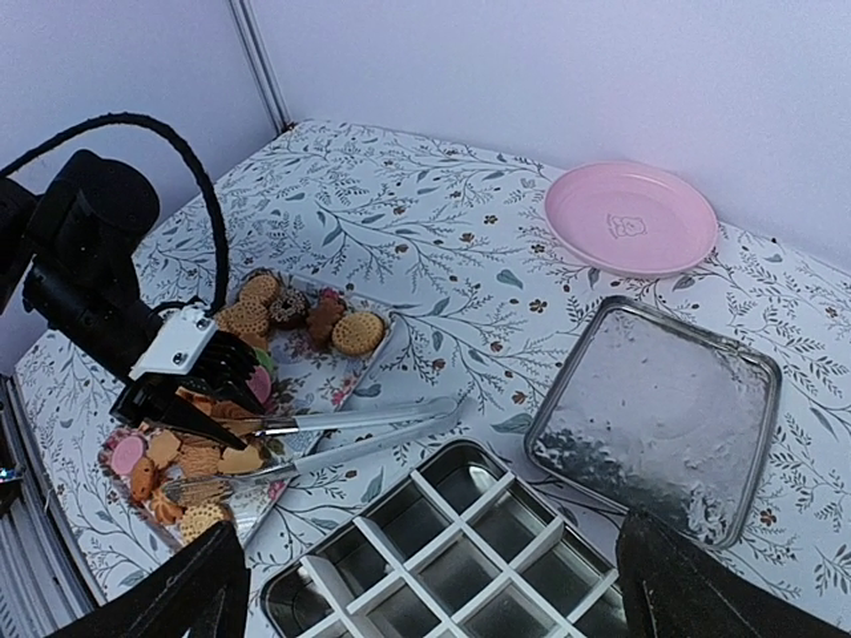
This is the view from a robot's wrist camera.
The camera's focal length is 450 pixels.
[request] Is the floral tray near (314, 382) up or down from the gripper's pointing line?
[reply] down
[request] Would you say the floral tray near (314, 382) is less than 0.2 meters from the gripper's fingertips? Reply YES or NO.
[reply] NO
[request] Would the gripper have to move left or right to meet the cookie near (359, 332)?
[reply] left
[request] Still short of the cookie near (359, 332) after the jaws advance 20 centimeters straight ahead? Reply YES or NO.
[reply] YES
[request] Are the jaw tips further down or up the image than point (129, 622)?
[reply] up
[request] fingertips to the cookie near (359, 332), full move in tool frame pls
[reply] left 0.062 meters; down 0.103 meters; forward 0.307 meters
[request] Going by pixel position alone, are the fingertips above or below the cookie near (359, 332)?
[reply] below
